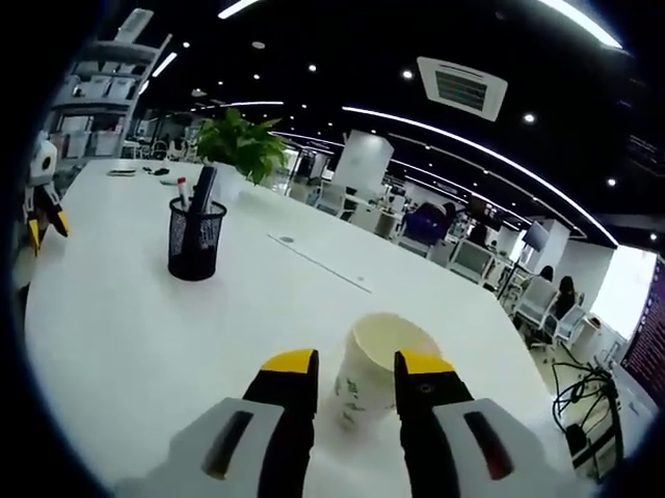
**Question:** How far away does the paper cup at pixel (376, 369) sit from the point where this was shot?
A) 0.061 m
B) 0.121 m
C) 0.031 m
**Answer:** B

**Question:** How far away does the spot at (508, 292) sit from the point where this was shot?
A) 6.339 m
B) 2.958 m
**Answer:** B

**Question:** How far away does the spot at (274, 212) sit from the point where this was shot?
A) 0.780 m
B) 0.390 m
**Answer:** A

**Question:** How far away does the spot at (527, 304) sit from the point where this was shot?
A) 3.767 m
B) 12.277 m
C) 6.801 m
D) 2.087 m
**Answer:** D

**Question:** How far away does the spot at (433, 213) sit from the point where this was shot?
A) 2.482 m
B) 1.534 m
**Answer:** A

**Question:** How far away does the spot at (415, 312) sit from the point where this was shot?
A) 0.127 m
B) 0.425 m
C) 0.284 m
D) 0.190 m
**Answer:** B

